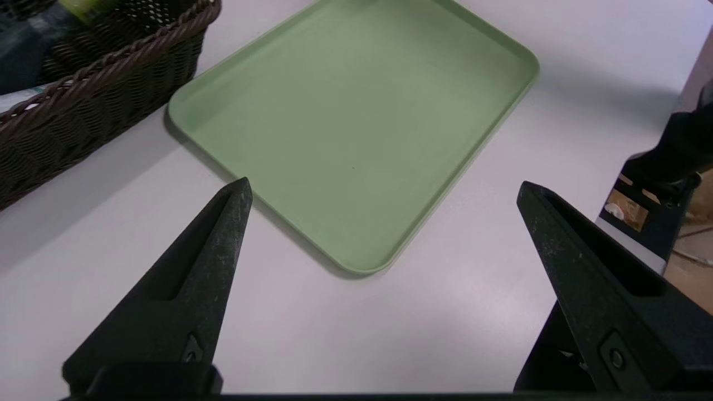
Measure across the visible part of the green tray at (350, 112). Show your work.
True size ≈ 27.1 cm
Edge pixels: (276, 27), (457, 177)
Size in the image = sqrt((457 - 276)^2 + (177 - 27)^2) = 235 px
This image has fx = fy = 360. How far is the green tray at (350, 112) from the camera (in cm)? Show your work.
Depth = focal length * true size / size in the image = 360 * 27.1 / 235 = 41.5 cm
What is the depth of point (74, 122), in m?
0.270
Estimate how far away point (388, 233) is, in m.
0.334
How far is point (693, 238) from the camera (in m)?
1.251
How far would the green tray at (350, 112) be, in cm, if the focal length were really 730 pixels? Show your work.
Depth = focal length * true size / size in the image = 730 * 27.1 / 235 = 84.2 cm
